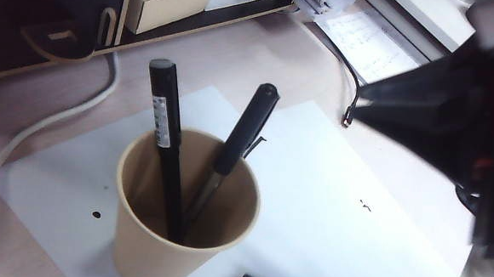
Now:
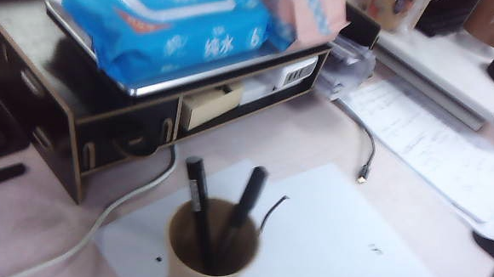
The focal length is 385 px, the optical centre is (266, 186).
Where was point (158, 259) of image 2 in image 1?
[96, 215]
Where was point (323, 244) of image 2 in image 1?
[307, 198]
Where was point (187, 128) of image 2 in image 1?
[136, 30]
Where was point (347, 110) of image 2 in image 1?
[326, 39]
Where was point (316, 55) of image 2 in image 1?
out of view
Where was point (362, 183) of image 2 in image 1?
[346, 128]
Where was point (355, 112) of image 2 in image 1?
[335, 43]
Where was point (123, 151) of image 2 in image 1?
[39, 48]
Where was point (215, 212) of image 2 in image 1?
[188, 152]
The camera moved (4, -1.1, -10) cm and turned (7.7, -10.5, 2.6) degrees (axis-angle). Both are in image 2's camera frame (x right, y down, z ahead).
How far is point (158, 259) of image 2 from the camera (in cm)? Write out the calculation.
Match in image 1: (96, 215)
Lens distortion: small
Without the rotation = (96, 215) rotated by (-7.7, 10.5, -2.6) degrees = (175, 271)
Parallax in x = 175 − 158 = 17 px
Pixels from centre = 175 − 266 = -91 px
Depth = (focal length × move right − pixels from centre × move ahead) ÷ parallax = (385 × 4 − (-91) × (-10)) ÷ 17 = (1540 − 910) ÷ 17 = 630 ÷ 17 = 37.1 cm
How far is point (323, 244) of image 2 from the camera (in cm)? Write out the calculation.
Match in image 1: (307, 198)
Lens distortion: small
Without the rotation = (307, 198) rotated by (-7.7, 10.5, -2.6) degrees = (384, 248)
Parallax in x = 384 − 323 = 61 px
Pixels from centre = 384 − 266 = 118 px
Depth = (focal length × move right − pixels from centre × move ahead) ÷ parallax = (385 × 4 − 118 × (-10)) ÷ 61 = (1540 − (-1180)) ÷ 61 = 2720 ÷ 61 = 44.6 cm
